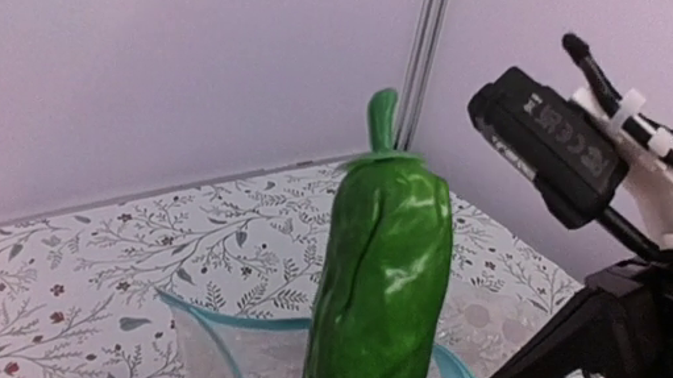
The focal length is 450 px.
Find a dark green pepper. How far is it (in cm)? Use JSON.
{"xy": [389, 246], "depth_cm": 8.4}
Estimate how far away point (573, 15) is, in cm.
57.6
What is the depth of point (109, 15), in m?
0.445
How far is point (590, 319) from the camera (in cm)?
11.3
